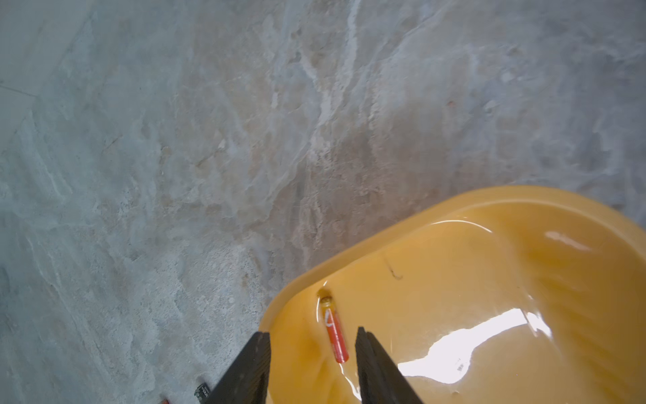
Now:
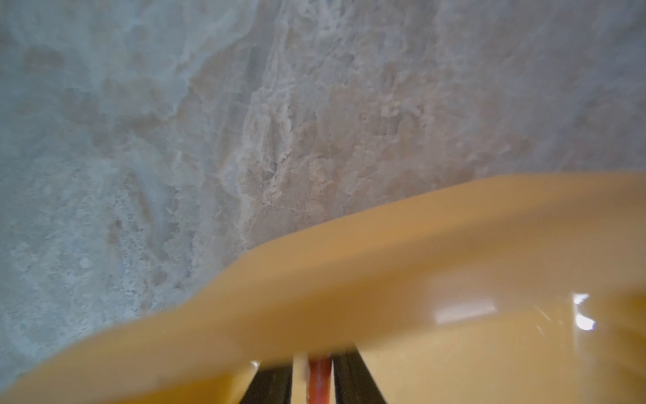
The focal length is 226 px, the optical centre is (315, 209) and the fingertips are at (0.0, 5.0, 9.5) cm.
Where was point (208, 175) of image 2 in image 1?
[286, 241]
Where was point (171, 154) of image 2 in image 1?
[268, 236]
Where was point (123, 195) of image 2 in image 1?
[248, 260]
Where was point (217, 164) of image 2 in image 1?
[289, 235]
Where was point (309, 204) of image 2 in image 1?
[336, 244]
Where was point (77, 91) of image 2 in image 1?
[226, 218]
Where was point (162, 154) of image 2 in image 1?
[264, 236]
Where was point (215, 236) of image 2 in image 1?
[293, 271]
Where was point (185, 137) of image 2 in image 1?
[273, 227]
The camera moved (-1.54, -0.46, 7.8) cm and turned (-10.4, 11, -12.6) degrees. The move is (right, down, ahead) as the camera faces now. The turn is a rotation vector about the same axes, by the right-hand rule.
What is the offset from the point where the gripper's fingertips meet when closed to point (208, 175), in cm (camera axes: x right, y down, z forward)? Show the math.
Same point in image 1: (286, 241)
Lens distortion: small
Corrected for the turn = (286, 241) rotated by (10.4, -11, 12.6) degrees = (239, 188)
Parallax in x = 239 − 208 = 31 px
Pixels from centre = 239 − 315 = -76 px
Depth = (focal length × move right − pixels from centre × move ahead) / parallax = (226 × (-1.54) − (-76) × 7.8) / 31 = (-348.04 − (-592.8)) / 31 = 244.76 / 31 = 7.9 cm
Right of the camera = (x − centre x) × depth / focal length = (208 − 315) × 7.9 / 226 = -3.7 cm
Down from the camera = (y − centre y) × depth / focal length = (175 − 209) × 7.9 / 226 = -1.2 cm
Offset = (right, down, depth) − fingertips = (-3.7, -1.2, 7.9) − (0.0, 5.0, 9.5) = (-3.7, -6.2, -1.6) cm
Would closing now pinch that exact spot? no
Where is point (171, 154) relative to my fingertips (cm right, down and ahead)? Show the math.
Same point in image 1: (268, 236)
Lens distortion: small
Corrected for the turn = (268, 236) rotated by (10.4, -11, 12.6) degrees = (220, 179)
Parallax in x = 220 − 171 = 49 px
Pixels from centre = 220 − 315 = -95 px
Depth = (focal length × move right − pixels from centre × move ahead) / parallax = (226 × (-1.54) − (-95) × 7.8) / 49 = (-348.04 − (-741)) / 49 = 392.96 / 49 = 8.0 cm
Right of the camera ≈ -5.1 cm
Down from the camera ≈ -1.8 cm
Offset = (right, down, depth) − fingertips = (-5.1, -1.8, 8.0) − (0.0, 5.0, 9.5) = (-5.1, -6.8, -1.5) cm
Would closing now pinch that exact spot? no
